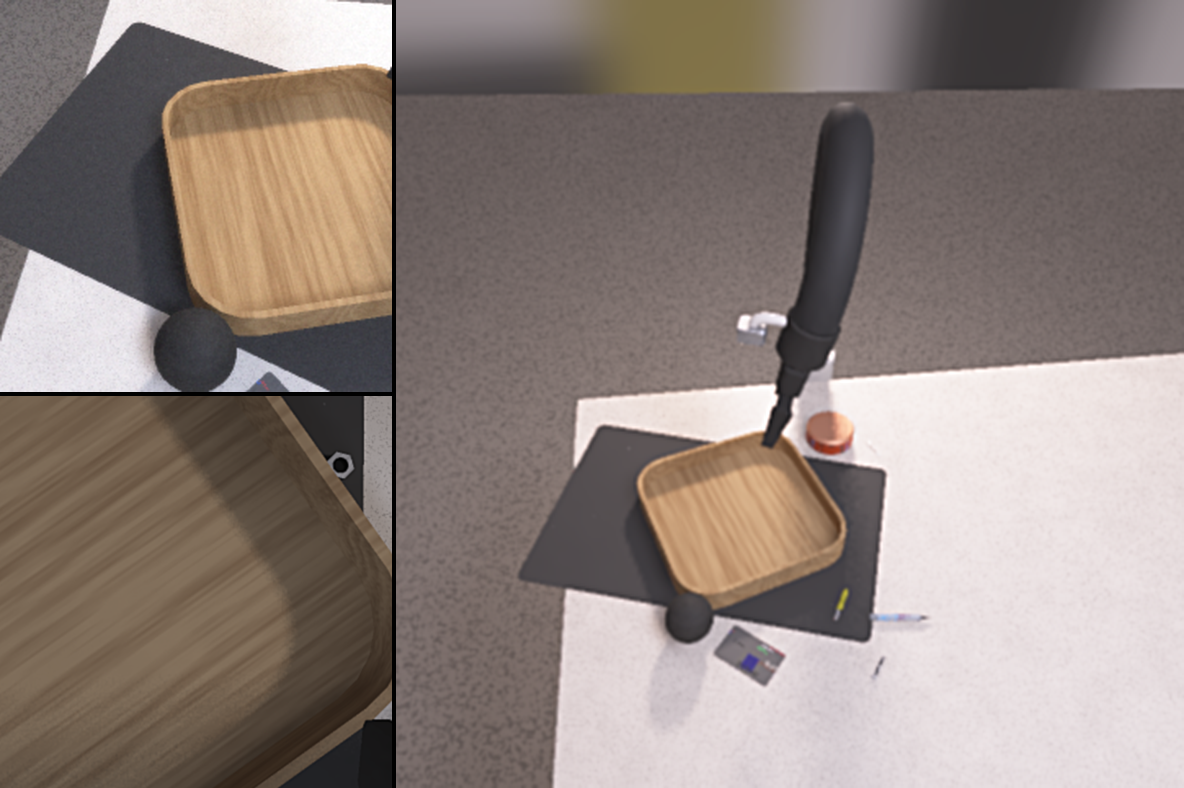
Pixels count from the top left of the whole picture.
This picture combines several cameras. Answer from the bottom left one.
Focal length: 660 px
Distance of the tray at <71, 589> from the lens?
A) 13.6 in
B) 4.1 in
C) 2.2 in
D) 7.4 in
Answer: A
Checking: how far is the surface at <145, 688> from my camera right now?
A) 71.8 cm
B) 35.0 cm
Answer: B
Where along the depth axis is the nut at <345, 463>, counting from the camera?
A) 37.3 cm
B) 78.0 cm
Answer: A
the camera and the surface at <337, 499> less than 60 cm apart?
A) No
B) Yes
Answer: B
